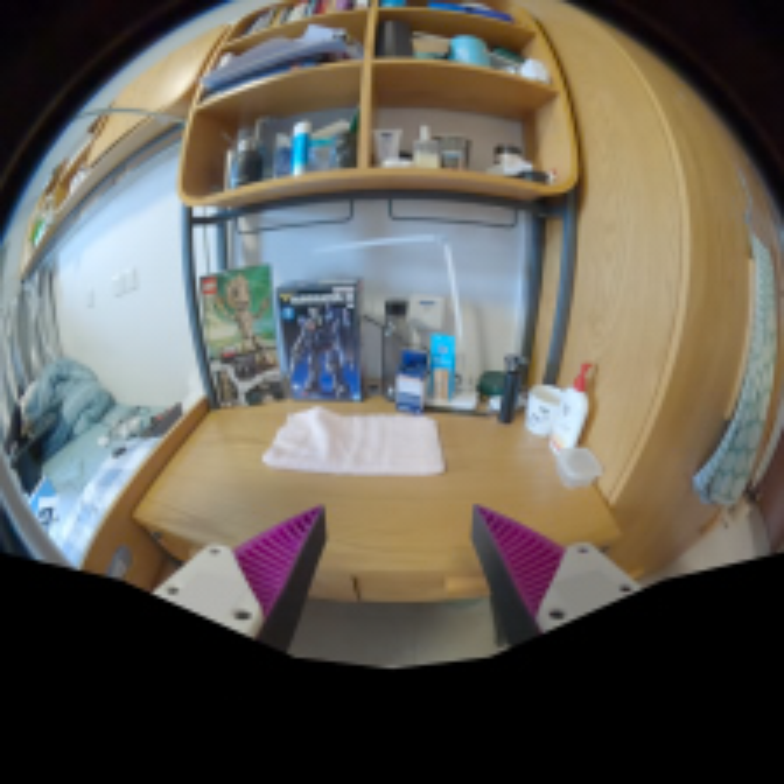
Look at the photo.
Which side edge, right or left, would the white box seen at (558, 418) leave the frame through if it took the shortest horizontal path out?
right
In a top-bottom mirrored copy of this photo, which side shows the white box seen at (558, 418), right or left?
right
